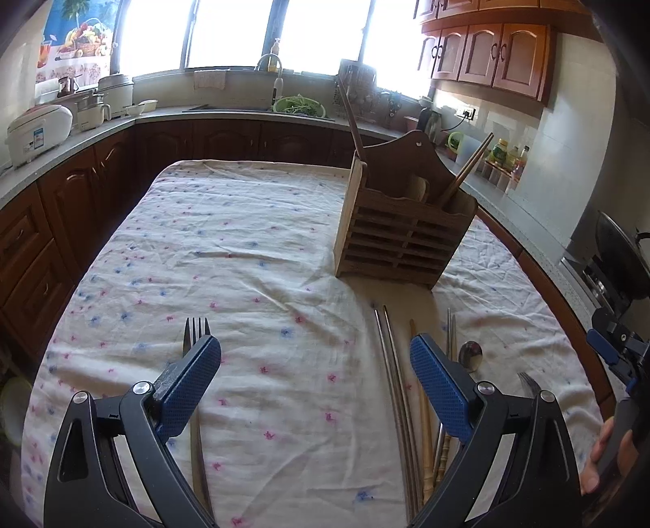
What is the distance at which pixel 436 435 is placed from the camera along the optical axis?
0.17 meters

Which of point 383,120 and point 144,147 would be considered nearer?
point 144,147

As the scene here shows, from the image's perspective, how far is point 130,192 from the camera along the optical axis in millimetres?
1065

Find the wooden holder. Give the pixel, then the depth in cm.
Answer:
(401, 239), 27.1 cm

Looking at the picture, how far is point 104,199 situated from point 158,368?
1135mm

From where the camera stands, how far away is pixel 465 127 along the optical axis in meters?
1.26

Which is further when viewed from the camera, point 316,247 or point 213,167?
point 213,167

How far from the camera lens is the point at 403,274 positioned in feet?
1.00

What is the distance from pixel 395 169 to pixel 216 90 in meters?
1.66

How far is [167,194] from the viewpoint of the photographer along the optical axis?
39.9cm

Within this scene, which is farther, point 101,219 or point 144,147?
point 144,147

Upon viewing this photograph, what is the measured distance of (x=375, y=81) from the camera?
1250 millimetres

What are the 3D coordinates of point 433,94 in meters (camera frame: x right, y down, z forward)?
(0.996, -1.429, 1.533)

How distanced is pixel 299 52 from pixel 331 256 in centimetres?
174.6

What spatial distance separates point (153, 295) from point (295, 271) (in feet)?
0.55

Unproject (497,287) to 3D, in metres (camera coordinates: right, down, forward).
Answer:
(0.325, 0.036, 0.352)

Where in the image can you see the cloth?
[252, 260]

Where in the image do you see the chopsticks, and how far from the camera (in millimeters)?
(399,389), 201 millimeters

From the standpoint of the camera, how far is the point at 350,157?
1.21 meters

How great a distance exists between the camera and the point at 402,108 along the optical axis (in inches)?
55.77
